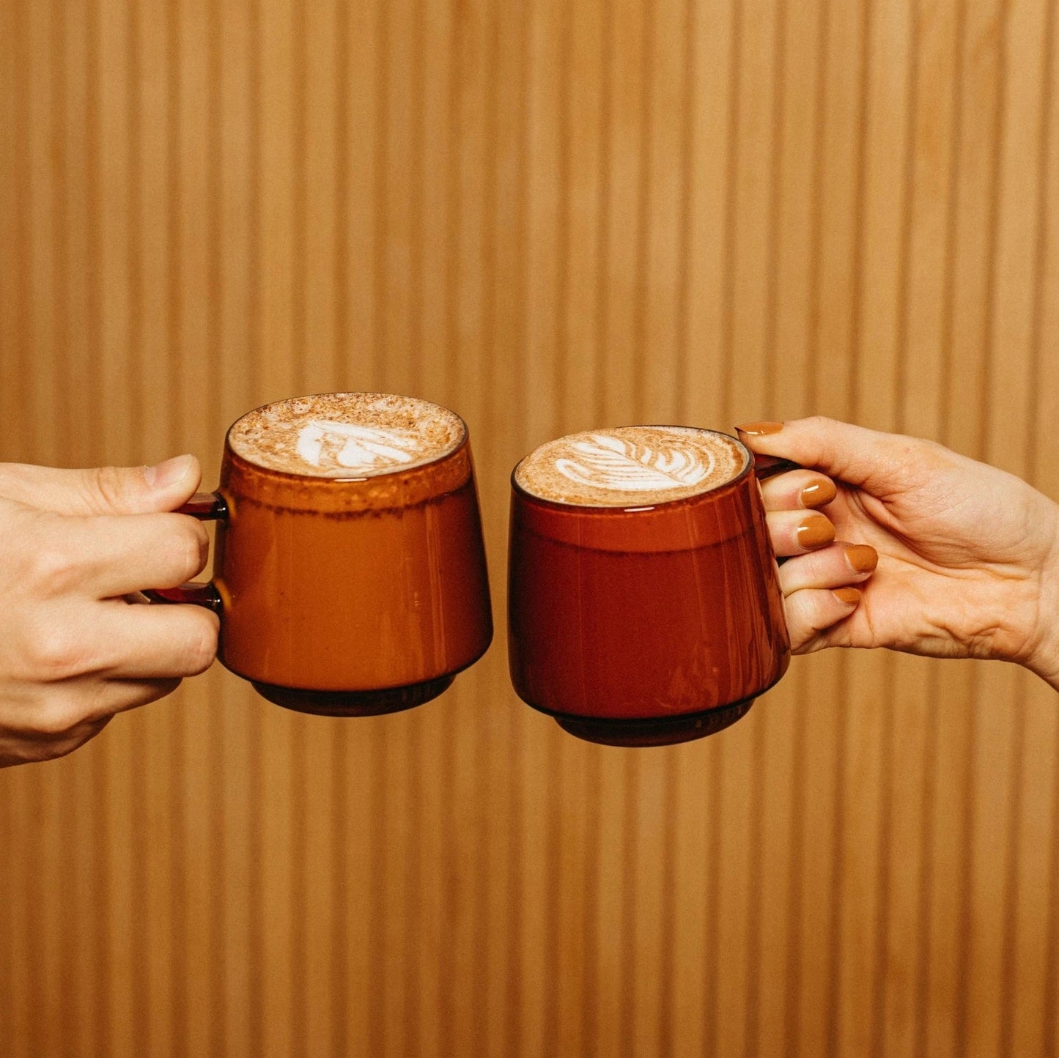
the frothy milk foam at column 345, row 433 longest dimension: 7.6 cm.
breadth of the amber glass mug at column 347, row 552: 9.9 cm.
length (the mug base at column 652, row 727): 5.8 cm.
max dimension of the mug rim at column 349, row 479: 7.5 cm.
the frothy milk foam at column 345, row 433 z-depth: 66.7 cm.
